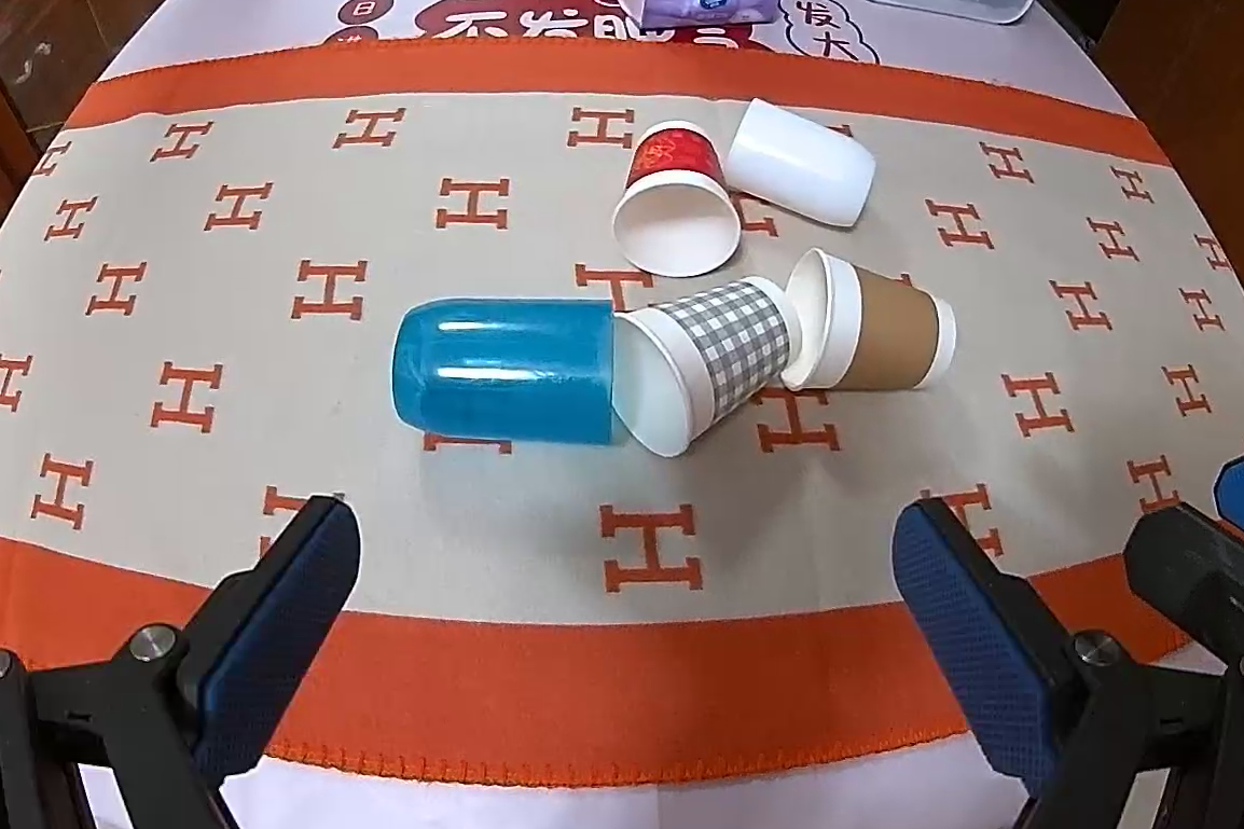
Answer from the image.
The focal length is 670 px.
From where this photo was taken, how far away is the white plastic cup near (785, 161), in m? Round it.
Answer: 0.40 metres
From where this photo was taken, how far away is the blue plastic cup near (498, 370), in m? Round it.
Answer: 0.29 metres
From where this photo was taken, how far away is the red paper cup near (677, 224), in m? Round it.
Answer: 0.38 metres
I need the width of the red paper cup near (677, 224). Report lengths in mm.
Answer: 66 millimetres
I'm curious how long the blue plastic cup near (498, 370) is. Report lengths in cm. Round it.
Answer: 10 centimetres
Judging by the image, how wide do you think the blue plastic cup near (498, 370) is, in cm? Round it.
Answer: 7 centimetres
